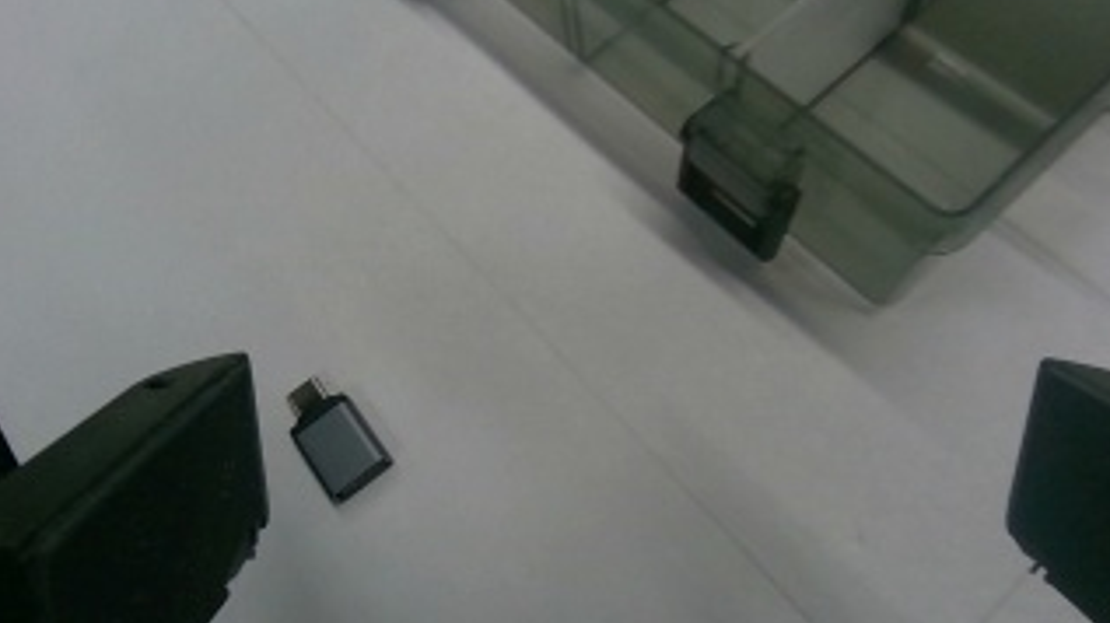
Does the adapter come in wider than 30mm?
nope
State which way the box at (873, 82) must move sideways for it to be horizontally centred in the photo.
left
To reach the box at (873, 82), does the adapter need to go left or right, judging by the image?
right
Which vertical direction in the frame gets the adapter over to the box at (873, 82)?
up
